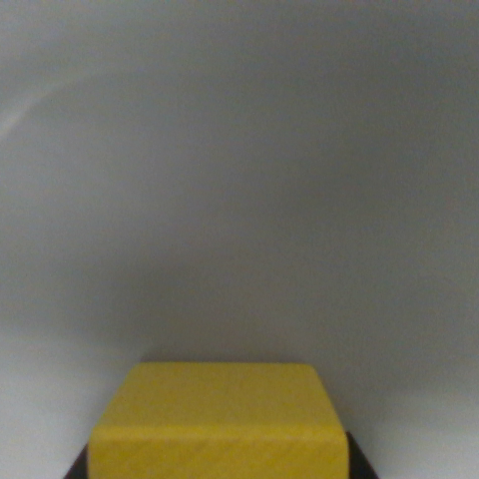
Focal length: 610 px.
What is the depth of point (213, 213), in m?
0.140
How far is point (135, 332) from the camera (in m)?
0.143
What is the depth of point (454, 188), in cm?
13.7
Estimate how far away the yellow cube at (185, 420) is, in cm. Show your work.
True span ~ 4.4 cm
Endpoints: (100, 420), (338, 420)
Apparent span = 338 - 100 = 238 px
Depth = focal length * true span / apparent span = 610 * 4.4 / 238 = 11.3 cm
